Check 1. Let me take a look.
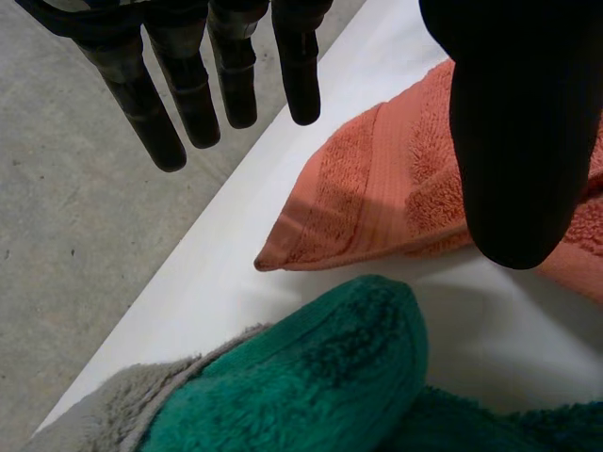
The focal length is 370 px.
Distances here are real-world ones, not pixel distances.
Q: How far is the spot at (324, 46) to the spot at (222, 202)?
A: approximately 383 mm
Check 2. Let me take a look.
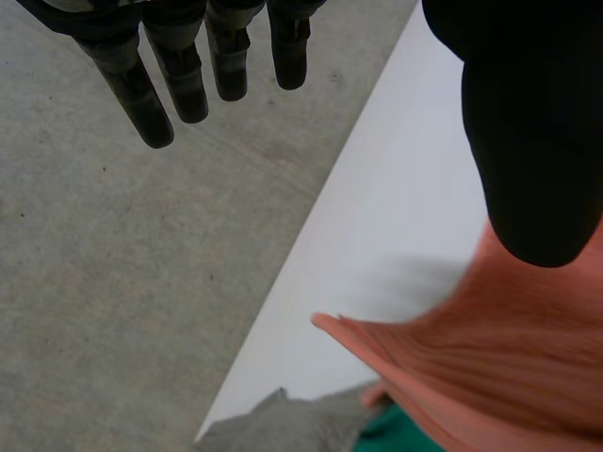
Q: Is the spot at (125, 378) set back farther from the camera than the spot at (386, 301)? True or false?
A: true
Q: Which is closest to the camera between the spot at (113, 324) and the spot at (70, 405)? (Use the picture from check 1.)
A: the spot at (70, 405)
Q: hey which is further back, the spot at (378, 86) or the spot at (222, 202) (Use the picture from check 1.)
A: the spot at (222, 202)
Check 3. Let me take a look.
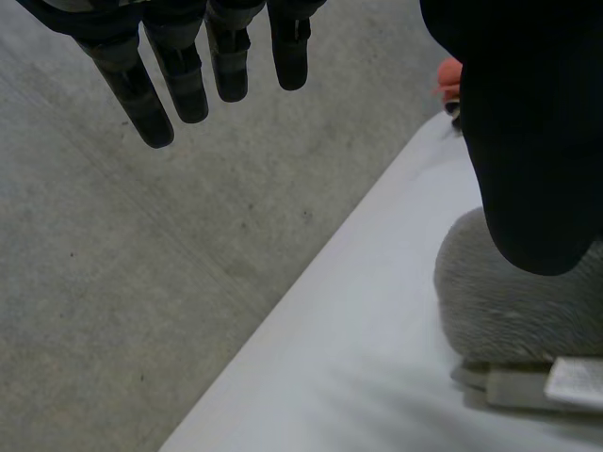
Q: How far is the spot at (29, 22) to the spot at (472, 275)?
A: approximately 751 mm
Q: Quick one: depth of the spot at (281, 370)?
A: approximately 501 mm
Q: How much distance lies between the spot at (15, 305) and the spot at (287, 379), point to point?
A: approximately 420 mm
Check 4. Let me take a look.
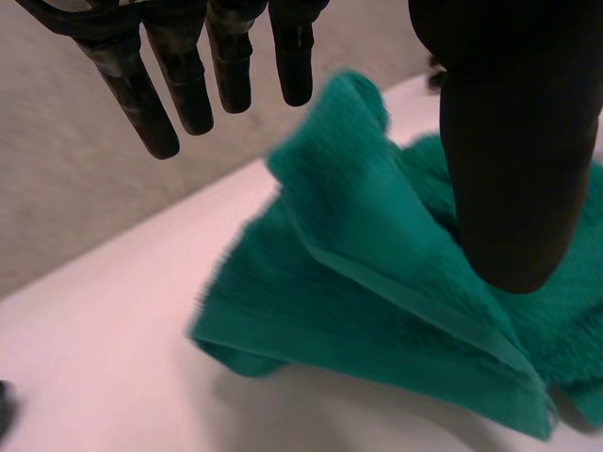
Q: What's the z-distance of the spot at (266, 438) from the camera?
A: approximately 194 mm
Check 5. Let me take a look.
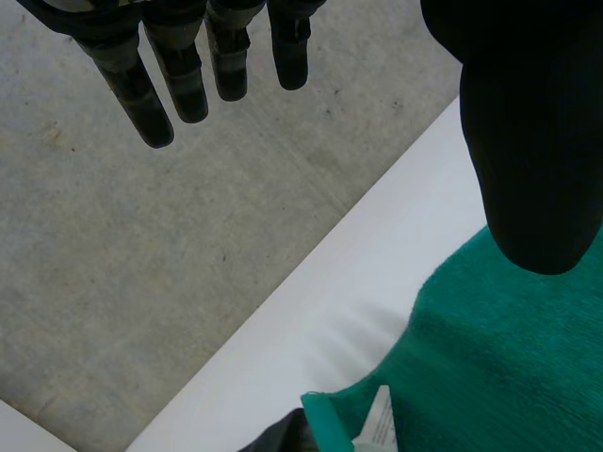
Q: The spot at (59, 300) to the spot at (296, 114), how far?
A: approximately 473 mm
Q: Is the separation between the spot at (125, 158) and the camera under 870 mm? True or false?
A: true
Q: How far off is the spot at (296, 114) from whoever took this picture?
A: approximately 636 mm
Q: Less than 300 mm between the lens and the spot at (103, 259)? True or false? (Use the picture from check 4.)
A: false
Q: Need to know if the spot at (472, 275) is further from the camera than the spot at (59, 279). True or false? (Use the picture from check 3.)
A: false
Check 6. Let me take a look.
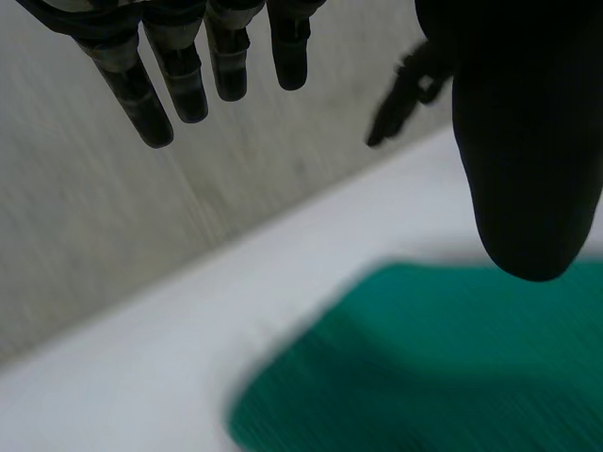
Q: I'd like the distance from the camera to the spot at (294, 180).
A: approximately 721 mm
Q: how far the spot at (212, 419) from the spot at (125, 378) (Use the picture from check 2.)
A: approximately 148 mm
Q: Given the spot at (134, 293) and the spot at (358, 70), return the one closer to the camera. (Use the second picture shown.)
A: the spot at (134, 293)
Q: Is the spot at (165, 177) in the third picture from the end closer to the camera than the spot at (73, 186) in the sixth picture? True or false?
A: false
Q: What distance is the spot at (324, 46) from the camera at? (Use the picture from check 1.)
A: approximately 686 mm
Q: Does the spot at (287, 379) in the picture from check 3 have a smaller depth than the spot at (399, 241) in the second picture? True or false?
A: false
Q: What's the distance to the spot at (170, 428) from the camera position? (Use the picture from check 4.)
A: approximately 214 mm
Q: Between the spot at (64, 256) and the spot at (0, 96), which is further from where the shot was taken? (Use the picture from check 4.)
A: the spot at (64, 256)
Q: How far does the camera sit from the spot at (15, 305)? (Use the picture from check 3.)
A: approximately 542 mm
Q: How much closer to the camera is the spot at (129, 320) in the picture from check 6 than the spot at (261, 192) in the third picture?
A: 205 mm
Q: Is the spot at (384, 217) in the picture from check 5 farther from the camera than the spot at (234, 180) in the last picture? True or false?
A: false
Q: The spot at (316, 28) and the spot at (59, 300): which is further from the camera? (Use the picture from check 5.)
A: the spot at (316, 28)
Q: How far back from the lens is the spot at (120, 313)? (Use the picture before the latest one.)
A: approximately 571 mm
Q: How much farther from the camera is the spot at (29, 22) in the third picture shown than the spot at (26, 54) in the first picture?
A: 155 mm
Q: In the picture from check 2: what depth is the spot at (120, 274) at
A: approximately 554 mm
